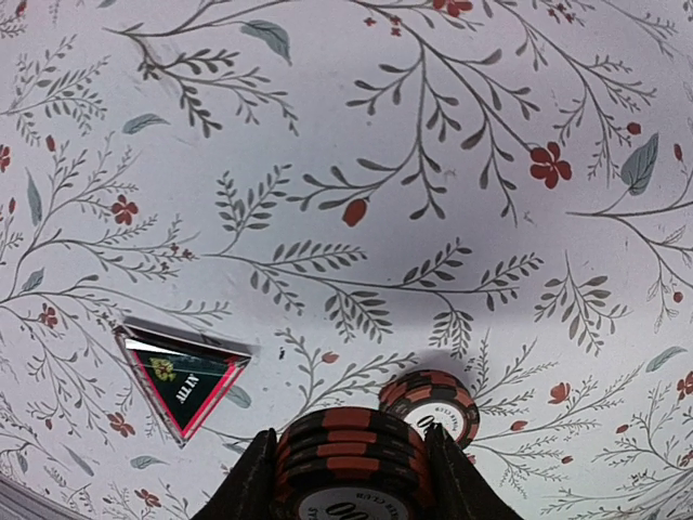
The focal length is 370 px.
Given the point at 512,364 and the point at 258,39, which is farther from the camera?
the point at 512,364

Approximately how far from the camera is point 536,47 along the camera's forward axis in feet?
0.39

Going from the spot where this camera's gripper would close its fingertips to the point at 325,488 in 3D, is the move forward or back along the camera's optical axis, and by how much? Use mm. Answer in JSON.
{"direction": "back", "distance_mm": 27}

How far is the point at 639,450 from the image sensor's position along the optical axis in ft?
0.50

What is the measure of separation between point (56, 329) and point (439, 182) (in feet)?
0.69

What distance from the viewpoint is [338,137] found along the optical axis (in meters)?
0.13

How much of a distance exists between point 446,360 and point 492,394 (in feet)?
0.10

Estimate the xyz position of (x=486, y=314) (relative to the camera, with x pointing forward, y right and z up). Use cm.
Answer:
(14.1, 5.6, -2.3)

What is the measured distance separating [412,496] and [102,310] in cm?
16.3

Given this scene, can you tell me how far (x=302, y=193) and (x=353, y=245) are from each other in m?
0.03

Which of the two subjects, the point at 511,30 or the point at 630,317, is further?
the point at 630,317

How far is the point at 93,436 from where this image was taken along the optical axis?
0.568 feet

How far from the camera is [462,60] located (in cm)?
12.2

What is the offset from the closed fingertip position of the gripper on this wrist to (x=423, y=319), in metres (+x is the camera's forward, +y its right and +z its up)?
(0.050, 0.029, 0.028)

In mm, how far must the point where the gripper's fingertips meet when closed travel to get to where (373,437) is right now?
26

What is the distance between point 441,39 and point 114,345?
0.661ft

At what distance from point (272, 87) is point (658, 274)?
0.625ft

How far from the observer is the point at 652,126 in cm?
11.9

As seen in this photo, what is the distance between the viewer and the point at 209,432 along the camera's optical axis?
0.534 ft

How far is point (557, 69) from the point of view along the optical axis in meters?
0.12

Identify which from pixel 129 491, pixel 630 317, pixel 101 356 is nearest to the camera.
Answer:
pixel 630 317

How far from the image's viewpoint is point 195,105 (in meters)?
0.13

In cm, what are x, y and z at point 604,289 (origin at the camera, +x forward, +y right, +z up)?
(13.6, 11.3, -1.4)

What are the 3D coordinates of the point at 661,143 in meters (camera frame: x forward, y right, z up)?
(0.120, 0.142, 0.052)

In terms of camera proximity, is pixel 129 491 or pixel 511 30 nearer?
pixel 511 30

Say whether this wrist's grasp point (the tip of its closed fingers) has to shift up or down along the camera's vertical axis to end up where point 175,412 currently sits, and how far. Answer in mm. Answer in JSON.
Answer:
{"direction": "down", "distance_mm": 21}

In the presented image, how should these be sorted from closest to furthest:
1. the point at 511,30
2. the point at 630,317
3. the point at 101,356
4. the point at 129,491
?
the point at 511,30
the point at 630,317
the point at 101,356
the point at 129,491
